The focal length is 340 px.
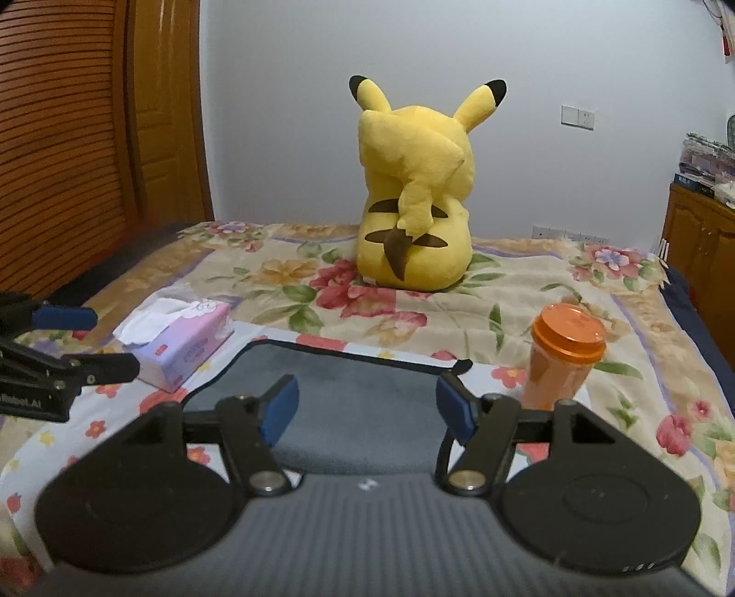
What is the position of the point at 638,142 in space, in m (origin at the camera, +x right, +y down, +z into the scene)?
(1.283, -0.767, 1.115)

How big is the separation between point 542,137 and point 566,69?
1.228 feet

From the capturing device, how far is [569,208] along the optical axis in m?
1.40

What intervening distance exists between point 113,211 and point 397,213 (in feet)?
2.58

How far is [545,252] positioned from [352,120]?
114.9cm

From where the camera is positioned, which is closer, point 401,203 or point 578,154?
point 401,203

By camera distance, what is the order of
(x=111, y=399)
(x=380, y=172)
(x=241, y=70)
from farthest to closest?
(x=241, y=70) → (x=380, y=172) → (x=111, y=399)

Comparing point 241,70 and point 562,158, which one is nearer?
point 562,158

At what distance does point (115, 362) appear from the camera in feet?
0.50

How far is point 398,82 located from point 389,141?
1.09 metres

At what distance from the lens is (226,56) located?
1.40m

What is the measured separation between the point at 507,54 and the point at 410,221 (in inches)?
49.07

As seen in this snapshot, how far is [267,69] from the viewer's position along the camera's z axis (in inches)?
55.54

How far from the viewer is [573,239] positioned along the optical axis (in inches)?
57.58

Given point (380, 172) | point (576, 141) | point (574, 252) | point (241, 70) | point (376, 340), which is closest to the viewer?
point (376, 340)

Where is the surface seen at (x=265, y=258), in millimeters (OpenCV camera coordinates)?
(-266, -111, 822)

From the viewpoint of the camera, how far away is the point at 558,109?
119.4 centimetres

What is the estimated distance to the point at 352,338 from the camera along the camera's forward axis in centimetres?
54.1

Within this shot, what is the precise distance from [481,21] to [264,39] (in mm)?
1089

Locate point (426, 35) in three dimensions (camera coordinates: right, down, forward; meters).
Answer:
(0.253, -1.215, 1.182)

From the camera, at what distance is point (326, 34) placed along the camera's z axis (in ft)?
4.16

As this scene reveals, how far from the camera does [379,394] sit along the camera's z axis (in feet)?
1.27
